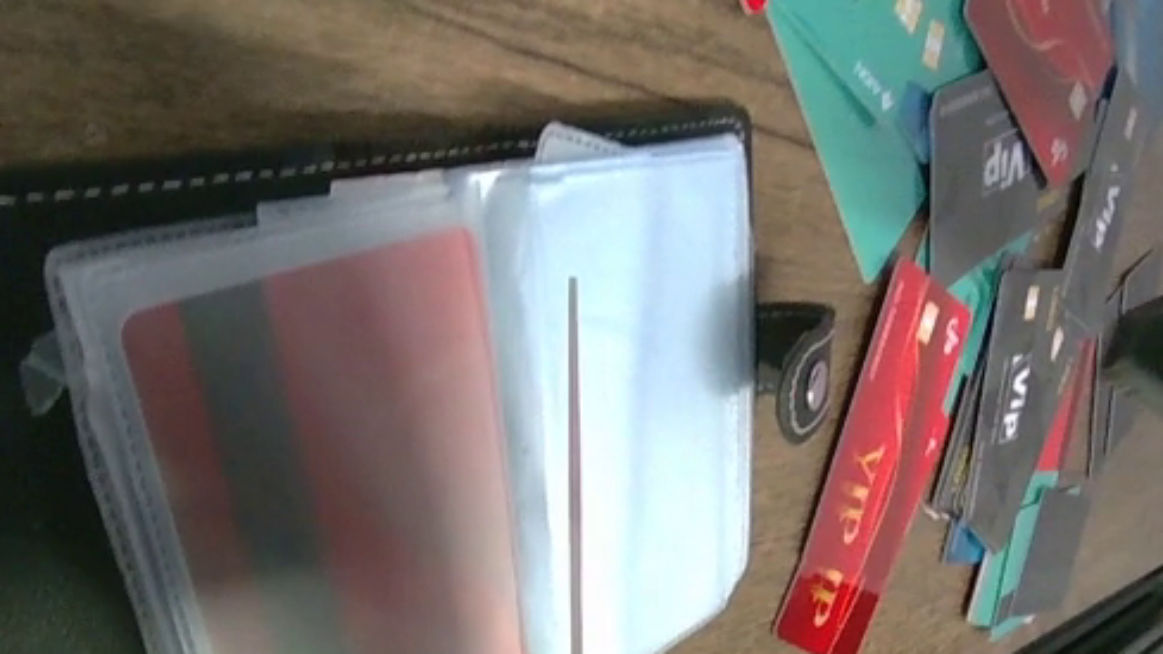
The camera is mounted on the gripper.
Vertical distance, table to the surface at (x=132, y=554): 1.9 cm
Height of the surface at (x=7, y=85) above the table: 0.0 cm
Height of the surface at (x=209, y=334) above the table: 1.6 cm
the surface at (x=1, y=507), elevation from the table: 0.0 cm
